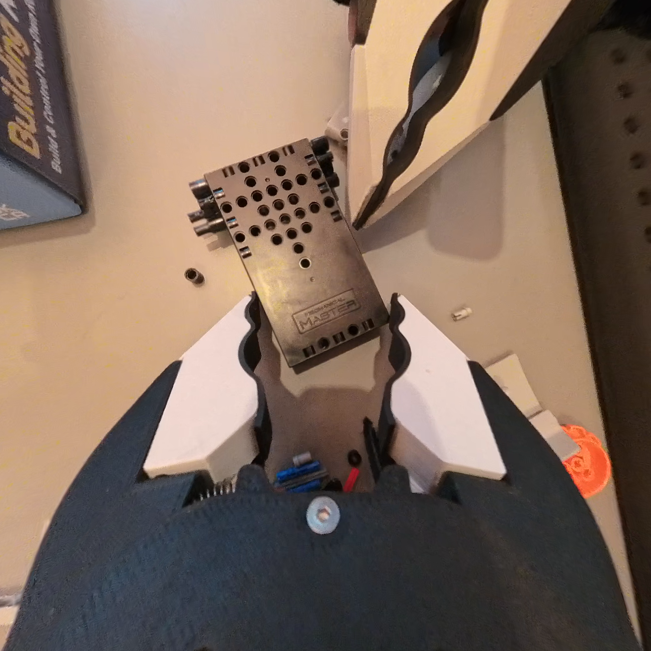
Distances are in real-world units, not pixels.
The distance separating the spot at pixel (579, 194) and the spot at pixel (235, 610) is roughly 24.3 centimetres.
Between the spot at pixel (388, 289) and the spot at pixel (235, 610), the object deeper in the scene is the spot at pixel (388, 289).
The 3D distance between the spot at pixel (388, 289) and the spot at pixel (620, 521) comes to 19.5 centimetres.
